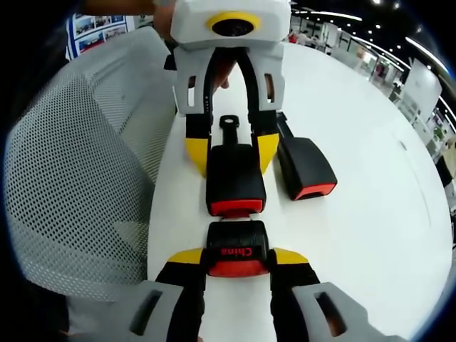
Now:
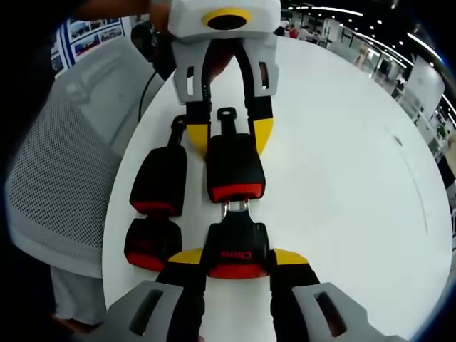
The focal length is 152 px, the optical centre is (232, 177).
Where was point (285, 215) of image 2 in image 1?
[337, 209]
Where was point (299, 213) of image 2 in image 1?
[346, 206]
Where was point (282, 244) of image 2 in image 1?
[338, 232]
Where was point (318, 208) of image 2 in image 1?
[356, 202]
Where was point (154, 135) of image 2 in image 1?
hidden
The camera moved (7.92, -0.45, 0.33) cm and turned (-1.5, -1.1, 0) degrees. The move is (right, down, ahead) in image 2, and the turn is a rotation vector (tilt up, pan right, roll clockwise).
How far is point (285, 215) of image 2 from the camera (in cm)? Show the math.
Match in image 1: (337, 209)
Lens distortion: too large to triangulate
Depth ≈ 15.0 cm
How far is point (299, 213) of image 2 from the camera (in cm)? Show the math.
Match in image 1: (346, 206)
Lens distortion: too large to triangulate
Depth ≈ 15.0 cm
